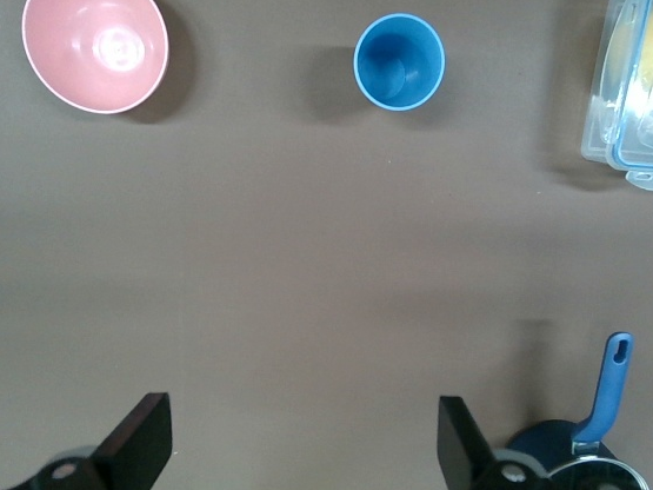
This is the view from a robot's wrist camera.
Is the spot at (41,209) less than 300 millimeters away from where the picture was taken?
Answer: No.
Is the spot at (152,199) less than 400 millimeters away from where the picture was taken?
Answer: No.
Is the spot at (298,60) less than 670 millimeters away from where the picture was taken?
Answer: Yes.
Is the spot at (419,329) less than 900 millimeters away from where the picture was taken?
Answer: Yes.
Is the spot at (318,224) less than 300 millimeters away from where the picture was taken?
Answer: No.
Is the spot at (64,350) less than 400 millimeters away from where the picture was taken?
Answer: No.
